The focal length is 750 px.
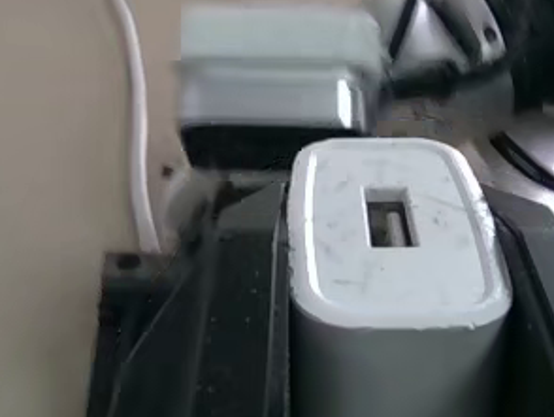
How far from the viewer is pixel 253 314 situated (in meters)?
0.070

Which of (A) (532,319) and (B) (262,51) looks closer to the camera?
(A) (532,319)

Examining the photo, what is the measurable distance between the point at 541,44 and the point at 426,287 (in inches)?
8.88

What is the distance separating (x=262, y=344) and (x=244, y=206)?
0.026m

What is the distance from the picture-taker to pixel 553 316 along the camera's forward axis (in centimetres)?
6.9

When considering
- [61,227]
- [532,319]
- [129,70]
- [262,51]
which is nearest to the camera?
[532,319]

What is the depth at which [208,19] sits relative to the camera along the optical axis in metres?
0.163

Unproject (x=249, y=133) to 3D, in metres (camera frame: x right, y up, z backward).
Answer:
(-0.006, 0.017, -0.167)

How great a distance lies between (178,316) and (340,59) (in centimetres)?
10.1

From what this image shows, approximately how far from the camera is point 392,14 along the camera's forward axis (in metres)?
0.280

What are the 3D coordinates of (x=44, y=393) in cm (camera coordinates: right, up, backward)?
(-7.2, -5.7, -23.8)

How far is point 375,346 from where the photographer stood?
7.2 centimetres

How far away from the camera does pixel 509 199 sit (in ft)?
0.305

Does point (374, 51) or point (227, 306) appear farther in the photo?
point (374, 51)

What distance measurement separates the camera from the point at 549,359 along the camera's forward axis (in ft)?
0.214

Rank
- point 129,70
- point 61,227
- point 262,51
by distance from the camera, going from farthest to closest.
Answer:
point 129,70, point 61,227, point 262,51

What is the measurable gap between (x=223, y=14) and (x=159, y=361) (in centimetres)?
11.2

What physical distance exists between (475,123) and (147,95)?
0.188 metres

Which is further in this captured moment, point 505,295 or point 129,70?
point 129,70

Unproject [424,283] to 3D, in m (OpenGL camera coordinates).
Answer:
(0.015, -0.007, -0.075)

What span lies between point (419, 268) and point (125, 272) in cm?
14.1

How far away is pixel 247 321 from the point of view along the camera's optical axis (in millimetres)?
69

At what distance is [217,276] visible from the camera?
2.98 inches
